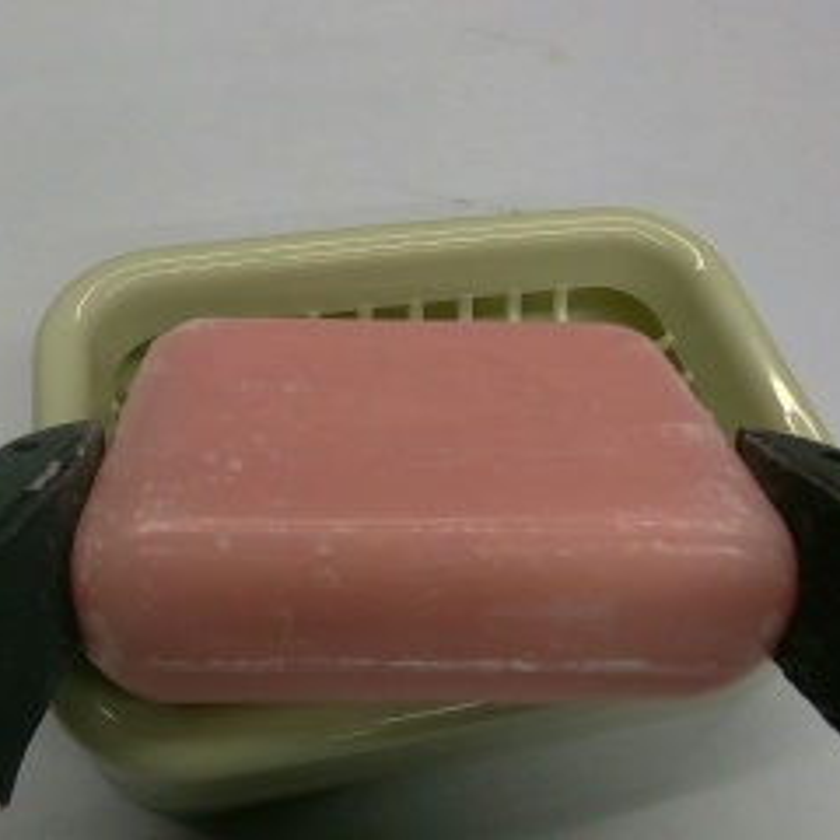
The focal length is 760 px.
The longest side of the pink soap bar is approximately 6.7 centimeters.
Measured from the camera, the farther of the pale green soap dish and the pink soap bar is the pale green soap dish.
